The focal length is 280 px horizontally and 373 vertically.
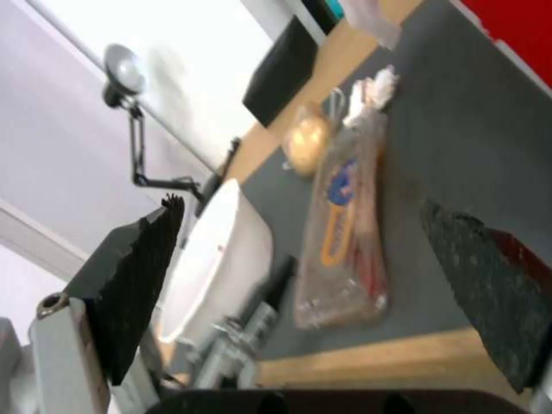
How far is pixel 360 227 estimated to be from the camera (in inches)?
11.20

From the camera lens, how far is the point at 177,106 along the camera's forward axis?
106.4cm

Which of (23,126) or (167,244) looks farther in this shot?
(23,126)

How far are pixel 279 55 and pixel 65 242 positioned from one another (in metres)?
0.92

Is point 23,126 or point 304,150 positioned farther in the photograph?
point 23,126

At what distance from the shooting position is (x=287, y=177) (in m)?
0.55

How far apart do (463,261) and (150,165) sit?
1234 mm

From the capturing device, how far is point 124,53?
828 mm

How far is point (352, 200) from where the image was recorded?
0.30m

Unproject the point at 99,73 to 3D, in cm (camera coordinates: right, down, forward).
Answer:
(-68.1, -38.3, 106.9)

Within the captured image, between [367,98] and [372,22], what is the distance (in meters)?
0.24

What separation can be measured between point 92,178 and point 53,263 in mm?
266

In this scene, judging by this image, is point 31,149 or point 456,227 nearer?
point 456,227

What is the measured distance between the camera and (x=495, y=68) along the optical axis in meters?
0.28

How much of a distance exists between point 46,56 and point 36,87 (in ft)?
0.31

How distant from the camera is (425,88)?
34.9 cm

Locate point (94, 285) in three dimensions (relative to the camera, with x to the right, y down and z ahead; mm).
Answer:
(-49, 16, 75)

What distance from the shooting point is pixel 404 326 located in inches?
9.41

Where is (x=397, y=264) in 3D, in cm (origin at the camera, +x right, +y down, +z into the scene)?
(11.7, 4.2, 27.2)

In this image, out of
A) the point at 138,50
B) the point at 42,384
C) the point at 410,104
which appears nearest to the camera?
the point at 42,384

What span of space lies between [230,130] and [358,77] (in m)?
0.67

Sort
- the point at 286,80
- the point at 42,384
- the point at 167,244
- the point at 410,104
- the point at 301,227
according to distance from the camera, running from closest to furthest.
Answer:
1. the point at 42,384
2. the point at 167,244
3. the point at 410,104
4. the point at 301,227
5. the point at 286,80

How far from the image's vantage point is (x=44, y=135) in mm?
1013
